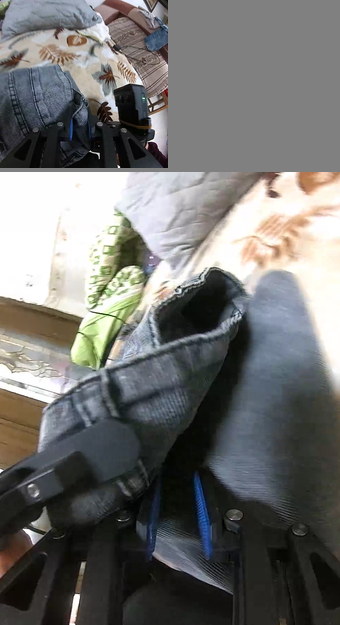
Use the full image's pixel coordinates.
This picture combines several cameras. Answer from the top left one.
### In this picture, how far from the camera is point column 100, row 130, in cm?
Roughly 6.8 cm

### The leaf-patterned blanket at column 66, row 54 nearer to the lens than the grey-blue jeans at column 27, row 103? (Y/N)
N

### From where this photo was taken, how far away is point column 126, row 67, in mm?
Roughly 417 mm

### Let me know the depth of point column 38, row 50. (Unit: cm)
Roughly 25.3 cm

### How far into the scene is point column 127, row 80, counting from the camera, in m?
Roughly 0.365 m

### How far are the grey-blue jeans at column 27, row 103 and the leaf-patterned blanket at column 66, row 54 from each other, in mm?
Roughly 229 mm

